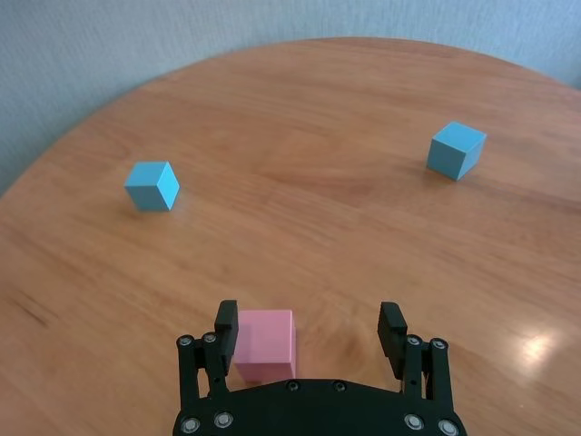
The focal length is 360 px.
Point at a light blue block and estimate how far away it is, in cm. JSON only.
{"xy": [457, 145], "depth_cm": 27.6}
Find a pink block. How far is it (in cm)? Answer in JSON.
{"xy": [265, 356], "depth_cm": 18.3}
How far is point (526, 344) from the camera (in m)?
0.20
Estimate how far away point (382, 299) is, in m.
0.23
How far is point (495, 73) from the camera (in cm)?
39.5
